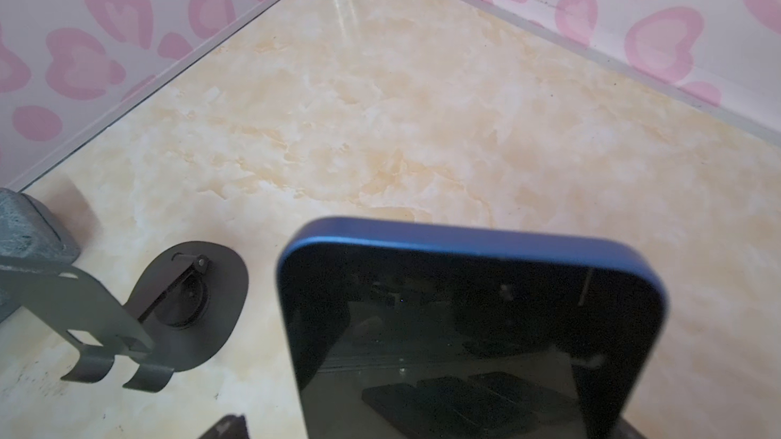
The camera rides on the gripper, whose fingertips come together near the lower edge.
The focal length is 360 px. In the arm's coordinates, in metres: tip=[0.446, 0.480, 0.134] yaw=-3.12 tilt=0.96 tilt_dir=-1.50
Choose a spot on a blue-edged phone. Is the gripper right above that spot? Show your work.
Blue-edged phone: at (466, 341)
Spot straight below the gripper: (412, 434)
Offset right in the picture ≈ 0.013 m
Offset up in the picture ≈ 0.015 m
Picture right, in the arm's axes = (cos(yaw), sin(yaw)) = (cos(-3.12), sin(-3.12)) = (-1.000, -0.022)
Picture up, in the arm's axes = (-sin(yaw), cos(yaw)) = (0.022, -1.000)
Move = offset right * picture right + offset up * picture up = 0.013 * (-1.000, -0.022) + 0.015 * (0.022, -1.000) = (-0.013, -0.015) m
Goal = tip + move = (0.446, 0.480) + (-0.013, -0.015) = (0.433, 0.465) m
Length of the move = sqrt((-0.013)^2 + (-0.015)^2) = 0.01985 m
Lined up (within 0.02 m)? 0.01985 < 0.02, so yes
